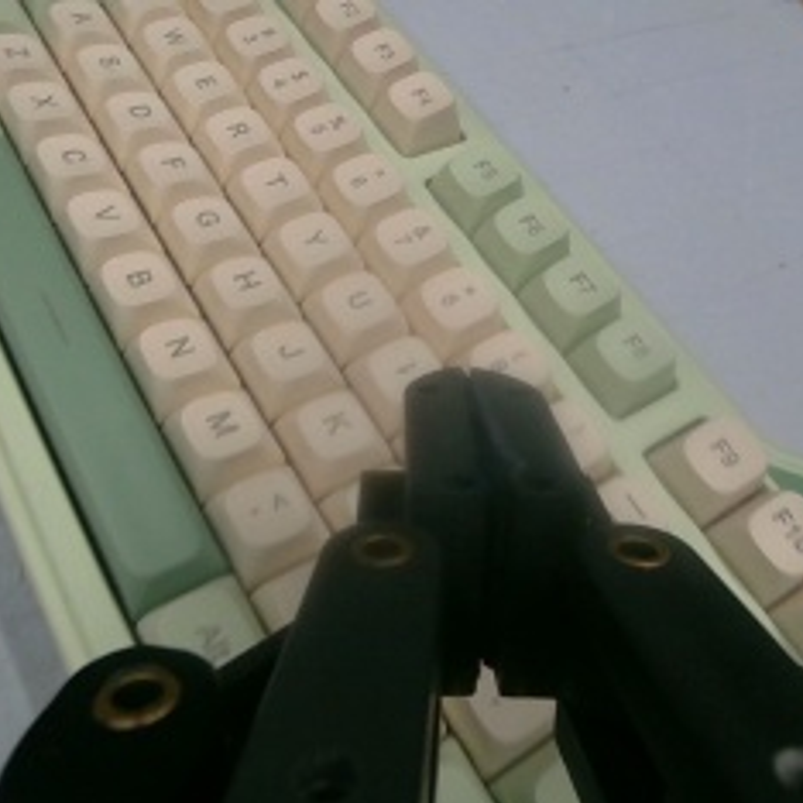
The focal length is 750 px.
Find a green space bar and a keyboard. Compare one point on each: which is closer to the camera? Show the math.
Green space bar: at (149, 530), depth ≈ 12.6 cm
Keyboard: at (228, 231), depth ≈ 16.1 cm
Depths: 12.6 < 16.1
Closer: green space bar
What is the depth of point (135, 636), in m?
0.125
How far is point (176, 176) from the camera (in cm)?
16.7
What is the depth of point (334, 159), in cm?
17.7
